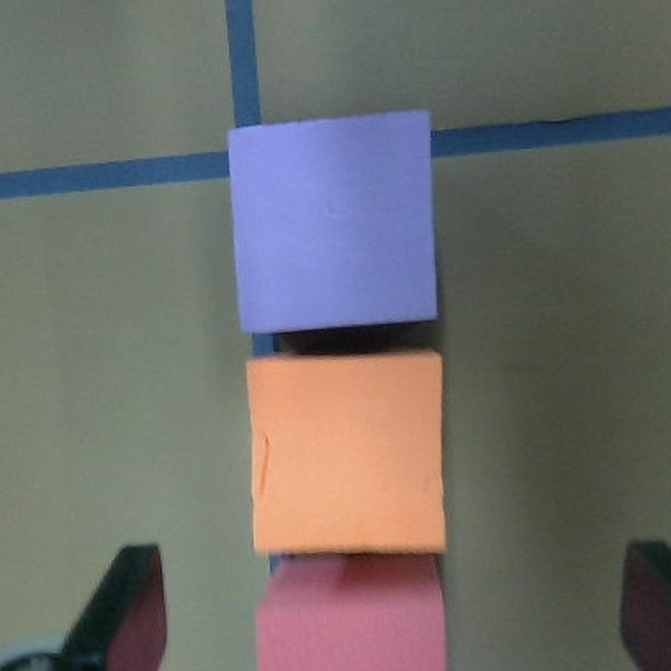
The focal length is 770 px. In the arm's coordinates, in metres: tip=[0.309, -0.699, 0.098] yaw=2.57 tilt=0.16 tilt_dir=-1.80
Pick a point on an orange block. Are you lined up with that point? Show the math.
Orange block: pixel (347, 424)
Spot straight below the gripper: (394, 503)
Error right in the image ~ -0.013 m
Error up in the image ~ 0.022 m
Image right, in the arm's axes = (cos(yaw), sin(yaw)) = (cos(2.57), sin(2.57)) = (-0.841, 0.541)
Image up, in the arm's axes = (-sin(yaw), cos(yaw)) = (-0.541, -0.841)
Move = error right * image right + error up * image up = -0.013 * (-0.841, 0.541) + 0.022 * (-0.541, -0.841) = (-0.001, -0.026) m
Goal = tip + move = (0.309, -0.699) + (-0.001, -0.026) = (0.308, -0.725) m
Length of the move = sqrt((-0.001)**2 + (-0.026)**2) = 0.026 m
Lined up (within 0.02 m)? 0.026 >= 0.02, so no
